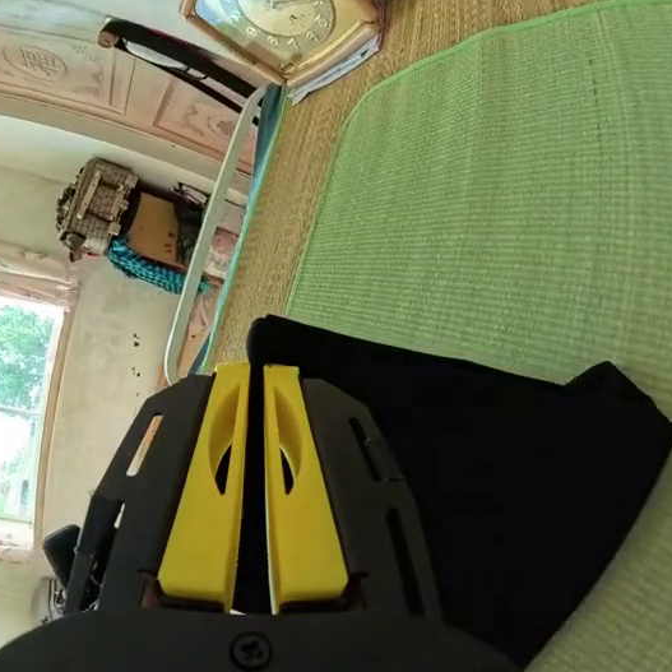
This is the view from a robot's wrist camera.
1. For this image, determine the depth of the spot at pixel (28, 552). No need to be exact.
I'd say 214 cm.
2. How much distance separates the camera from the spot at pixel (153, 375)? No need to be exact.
Roughly 278 cm from the viewpoint.
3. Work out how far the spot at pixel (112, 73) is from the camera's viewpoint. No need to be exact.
100 cm from the camera.
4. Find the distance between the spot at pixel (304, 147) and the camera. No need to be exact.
Somewhere near 70 cm.
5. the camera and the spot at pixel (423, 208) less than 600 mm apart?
Yes.
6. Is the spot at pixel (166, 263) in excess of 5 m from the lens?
No.
